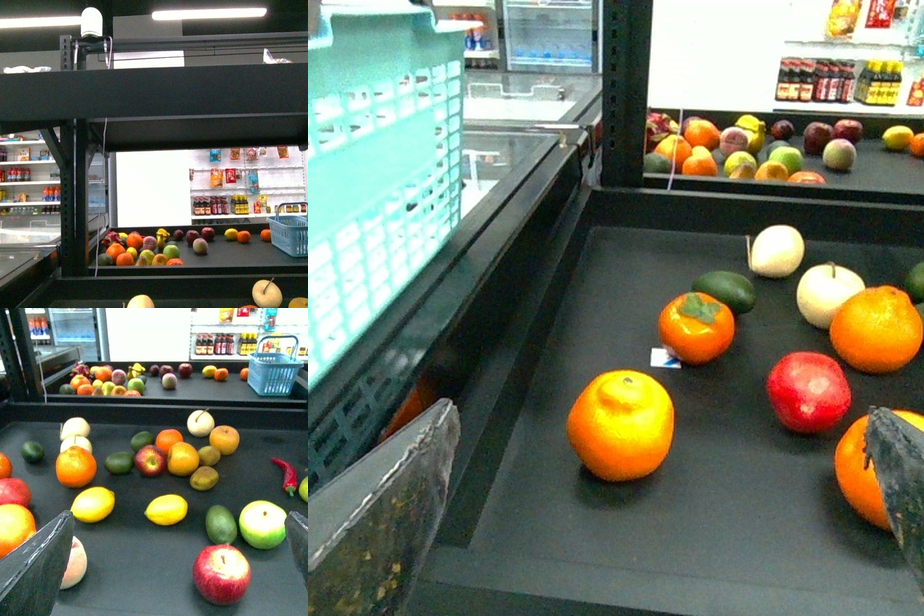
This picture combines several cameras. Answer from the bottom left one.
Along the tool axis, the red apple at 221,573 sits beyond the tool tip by 161 mm.
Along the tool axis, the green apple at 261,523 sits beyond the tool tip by 270 mm.
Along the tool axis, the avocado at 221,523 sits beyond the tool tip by 287 mm.
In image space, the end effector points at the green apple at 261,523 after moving down.
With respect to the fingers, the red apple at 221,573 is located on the right.
